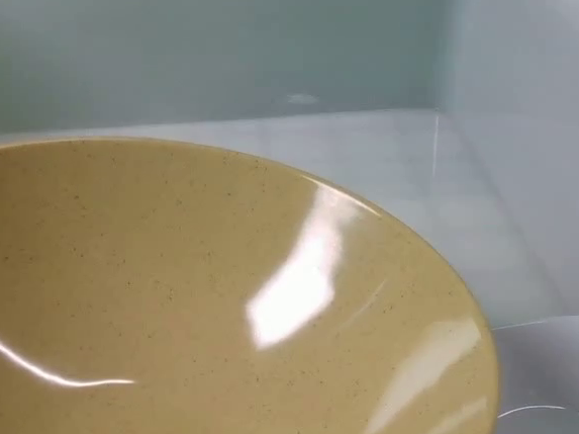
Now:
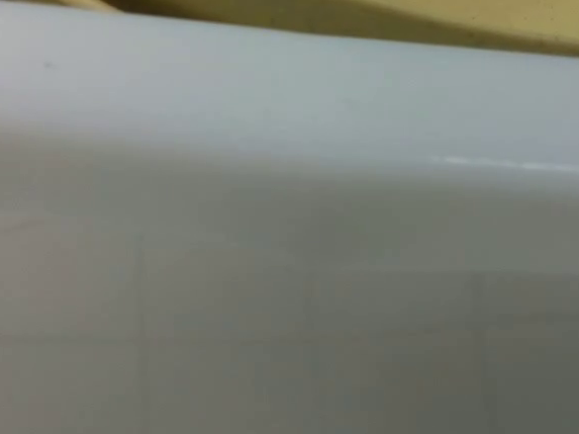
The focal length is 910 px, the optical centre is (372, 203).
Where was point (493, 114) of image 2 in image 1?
out of view
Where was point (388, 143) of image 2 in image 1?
out of view
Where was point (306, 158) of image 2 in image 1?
out of view
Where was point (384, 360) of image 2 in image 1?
out of view
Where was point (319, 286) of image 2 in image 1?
out of view
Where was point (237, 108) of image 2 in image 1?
out of view
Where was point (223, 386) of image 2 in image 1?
out of view
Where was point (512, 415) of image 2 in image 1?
out of view
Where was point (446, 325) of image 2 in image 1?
out of view
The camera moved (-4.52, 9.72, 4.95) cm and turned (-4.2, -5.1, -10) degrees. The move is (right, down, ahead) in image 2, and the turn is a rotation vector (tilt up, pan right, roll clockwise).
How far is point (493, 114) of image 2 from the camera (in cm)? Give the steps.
In image 1: out of view, so can't triangulate
Depth ≈ 11.6 cm
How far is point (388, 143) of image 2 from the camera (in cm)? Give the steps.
In image 1: out of view, so can't triangulate
Depth ≈ 11.0 cm
